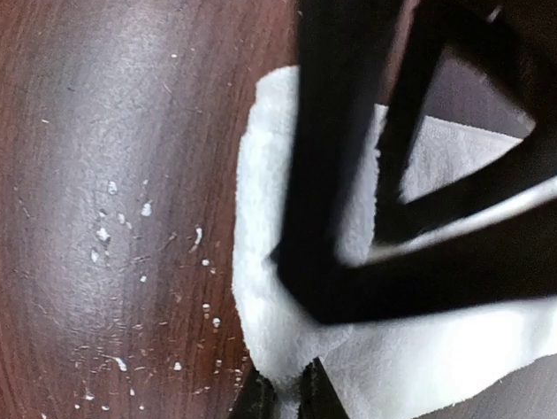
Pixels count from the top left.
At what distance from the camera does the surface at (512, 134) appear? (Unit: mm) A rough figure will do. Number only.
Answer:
119
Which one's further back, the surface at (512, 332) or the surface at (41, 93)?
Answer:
surface at (512, 332)
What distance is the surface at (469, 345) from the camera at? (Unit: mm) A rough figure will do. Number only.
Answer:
120
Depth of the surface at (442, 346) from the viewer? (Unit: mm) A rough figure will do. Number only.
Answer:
115
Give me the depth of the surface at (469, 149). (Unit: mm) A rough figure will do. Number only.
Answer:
112
